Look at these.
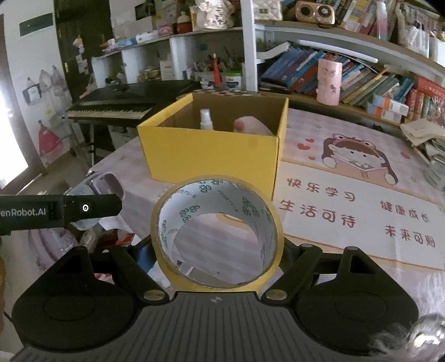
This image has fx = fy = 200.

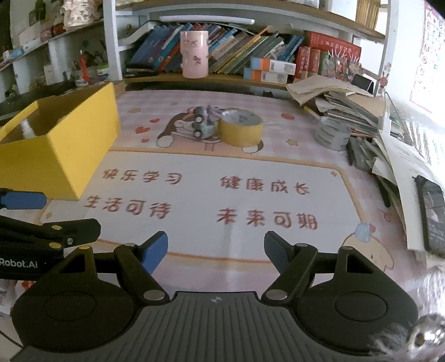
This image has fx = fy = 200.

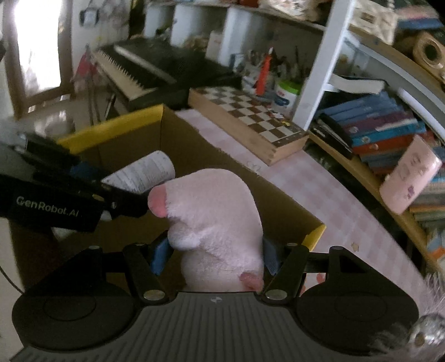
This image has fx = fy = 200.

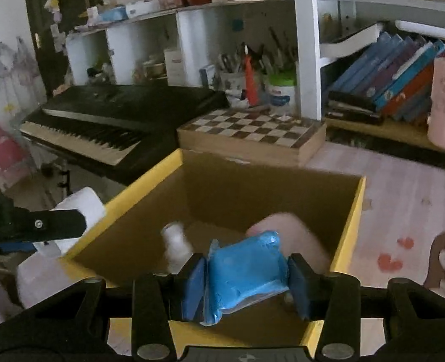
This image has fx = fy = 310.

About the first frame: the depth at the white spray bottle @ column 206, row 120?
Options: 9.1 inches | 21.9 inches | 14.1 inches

14.1 inches

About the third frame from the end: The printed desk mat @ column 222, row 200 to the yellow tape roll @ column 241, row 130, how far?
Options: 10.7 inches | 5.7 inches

5.7 inches

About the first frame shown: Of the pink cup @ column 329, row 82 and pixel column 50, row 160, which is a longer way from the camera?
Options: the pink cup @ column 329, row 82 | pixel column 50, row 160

pixel column 50, row 160

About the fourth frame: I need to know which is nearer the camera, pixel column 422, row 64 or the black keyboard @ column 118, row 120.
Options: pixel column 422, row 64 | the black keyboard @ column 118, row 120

pixel column 422, row 64

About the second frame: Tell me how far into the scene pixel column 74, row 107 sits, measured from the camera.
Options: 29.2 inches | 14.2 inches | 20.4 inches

14.2 inches

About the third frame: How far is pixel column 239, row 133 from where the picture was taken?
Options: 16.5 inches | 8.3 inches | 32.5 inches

16.5 inches

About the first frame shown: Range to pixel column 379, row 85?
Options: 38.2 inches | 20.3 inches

20.3 inches

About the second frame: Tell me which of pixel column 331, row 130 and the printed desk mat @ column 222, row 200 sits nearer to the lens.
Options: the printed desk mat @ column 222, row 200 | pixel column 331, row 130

the printed desk mat @ column 222, row 200

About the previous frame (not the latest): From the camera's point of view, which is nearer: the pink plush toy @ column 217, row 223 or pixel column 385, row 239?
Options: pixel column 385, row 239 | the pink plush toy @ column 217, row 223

the pink plush toy @ column 217, row 223

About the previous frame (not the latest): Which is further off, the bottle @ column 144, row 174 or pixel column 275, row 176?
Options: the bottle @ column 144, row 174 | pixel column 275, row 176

pixel column 275, row 176

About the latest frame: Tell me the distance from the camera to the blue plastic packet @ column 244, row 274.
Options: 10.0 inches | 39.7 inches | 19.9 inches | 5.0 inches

5.0 inches

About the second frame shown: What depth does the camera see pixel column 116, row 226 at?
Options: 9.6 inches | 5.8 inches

9.6 inches

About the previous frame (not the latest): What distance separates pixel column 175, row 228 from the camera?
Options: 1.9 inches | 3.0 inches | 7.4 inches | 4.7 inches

4.7 inches

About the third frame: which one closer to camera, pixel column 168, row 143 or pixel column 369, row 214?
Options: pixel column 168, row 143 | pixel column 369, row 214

pixel column 168, row 143

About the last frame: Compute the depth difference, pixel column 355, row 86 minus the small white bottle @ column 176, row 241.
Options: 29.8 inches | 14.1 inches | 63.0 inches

14.1 inches

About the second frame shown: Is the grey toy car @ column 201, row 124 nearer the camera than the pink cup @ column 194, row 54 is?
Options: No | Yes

Yes

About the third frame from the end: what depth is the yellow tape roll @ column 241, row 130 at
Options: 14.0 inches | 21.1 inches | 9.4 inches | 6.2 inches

14.0 inches

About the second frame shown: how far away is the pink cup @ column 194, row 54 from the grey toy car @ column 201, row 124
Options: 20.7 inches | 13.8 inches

13.8 inches

